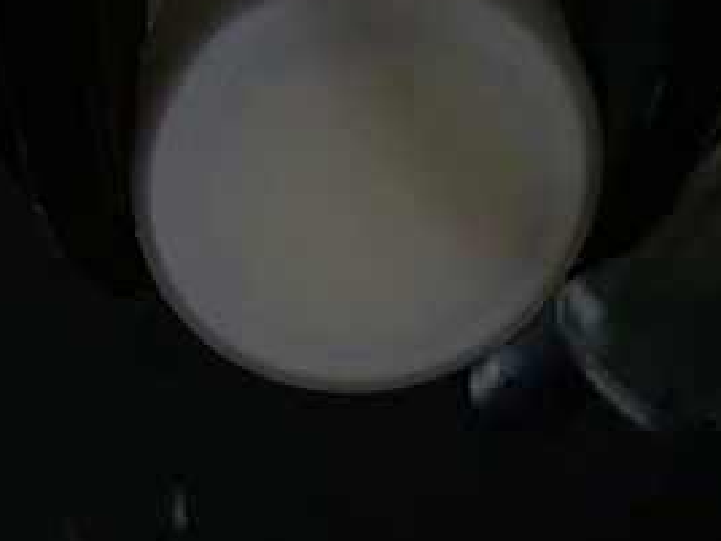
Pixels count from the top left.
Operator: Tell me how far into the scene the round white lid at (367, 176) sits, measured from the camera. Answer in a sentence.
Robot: I'd say 3.4 in.
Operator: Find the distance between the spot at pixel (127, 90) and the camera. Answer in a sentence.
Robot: I'd say 3.2 in.
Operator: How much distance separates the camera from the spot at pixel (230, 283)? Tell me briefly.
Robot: Depth: 3.5 in.
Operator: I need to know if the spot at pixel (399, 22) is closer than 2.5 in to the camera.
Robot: Nope
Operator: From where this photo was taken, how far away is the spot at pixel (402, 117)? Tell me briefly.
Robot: Roughly 3.3 in from the viewpoint.
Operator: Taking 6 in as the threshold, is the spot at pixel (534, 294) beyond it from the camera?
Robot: Nope
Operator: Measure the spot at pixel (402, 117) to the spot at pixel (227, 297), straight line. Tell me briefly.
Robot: Close to 0.8 in.
